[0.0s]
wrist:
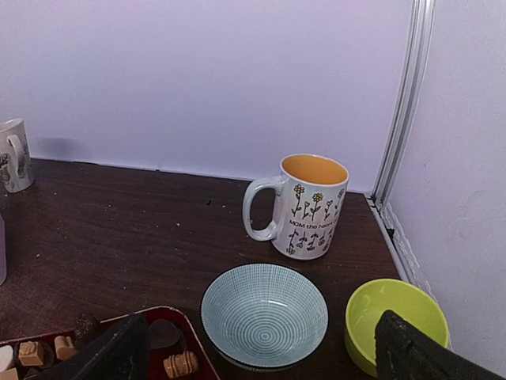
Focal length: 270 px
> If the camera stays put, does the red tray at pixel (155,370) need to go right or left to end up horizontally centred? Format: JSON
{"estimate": "right"}
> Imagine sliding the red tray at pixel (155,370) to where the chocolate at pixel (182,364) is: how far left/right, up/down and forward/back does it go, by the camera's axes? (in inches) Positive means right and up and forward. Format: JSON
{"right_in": 1.1, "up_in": 0.5, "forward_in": -0.1}
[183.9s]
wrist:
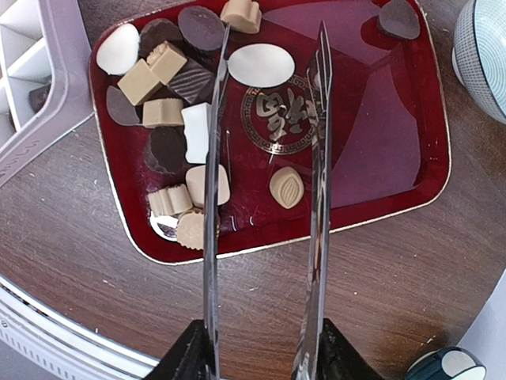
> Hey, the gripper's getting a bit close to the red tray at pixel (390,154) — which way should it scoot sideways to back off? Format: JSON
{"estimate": "left"}
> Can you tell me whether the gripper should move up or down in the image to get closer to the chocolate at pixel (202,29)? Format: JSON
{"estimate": "up"}
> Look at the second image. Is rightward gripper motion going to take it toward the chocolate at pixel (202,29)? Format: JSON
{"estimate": false}
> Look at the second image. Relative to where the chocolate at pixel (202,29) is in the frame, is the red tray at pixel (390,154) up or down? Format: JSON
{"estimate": "down"}
